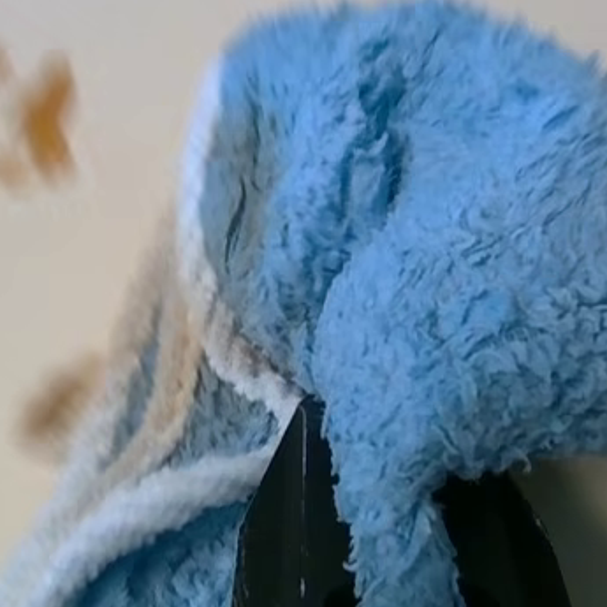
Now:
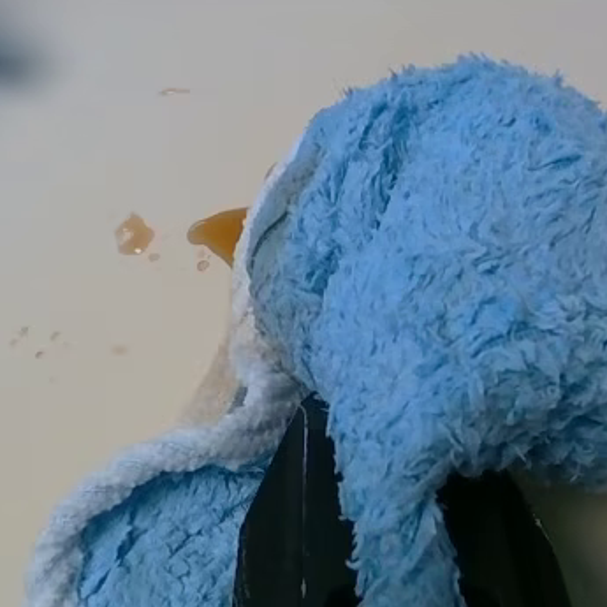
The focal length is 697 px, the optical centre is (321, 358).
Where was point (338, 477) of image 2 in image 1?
on the gripper
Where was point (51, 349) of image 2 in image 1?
out of view
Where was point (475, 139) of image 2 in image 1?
moved
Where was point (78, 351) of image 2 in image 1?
out of view
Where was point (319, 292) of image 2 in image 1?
moved
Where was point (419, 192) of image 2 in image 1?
moved
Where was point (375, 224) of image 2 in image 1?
moved
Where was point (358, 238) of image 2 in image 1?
moved
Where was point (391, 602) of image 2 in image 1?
moved
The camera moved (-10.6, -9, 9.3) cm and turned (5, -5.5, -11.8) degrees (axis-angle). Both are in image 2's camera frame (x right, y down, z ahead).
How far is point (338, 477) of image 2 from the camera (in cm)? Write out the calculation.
In image 1: it moves with the camera, so can't triangulate
Depth: about 8.6 cm
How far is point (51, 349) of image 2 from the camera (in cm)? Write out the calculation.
In image 1: out of view, so can't triangulate
Depth: about 17.4 cm
